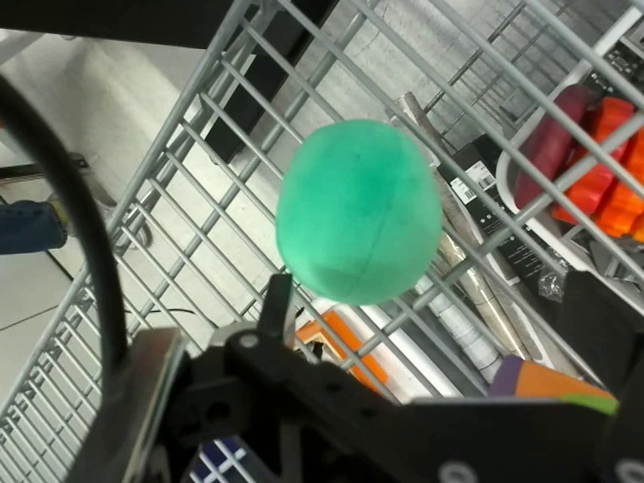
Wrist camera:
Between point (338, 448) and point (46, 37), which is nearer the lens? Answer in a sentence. Pretty sure it's point (338, 448).
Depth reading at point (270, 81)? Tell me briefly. Roughly 93.8 cm.
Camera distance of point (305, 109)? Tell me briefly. About 101.4 cm.
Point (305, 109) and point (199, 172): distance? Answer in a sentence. I'd say 32.0 cm.
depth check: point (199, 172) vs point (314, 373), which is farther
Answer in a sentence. Point (199, 172) is farther.
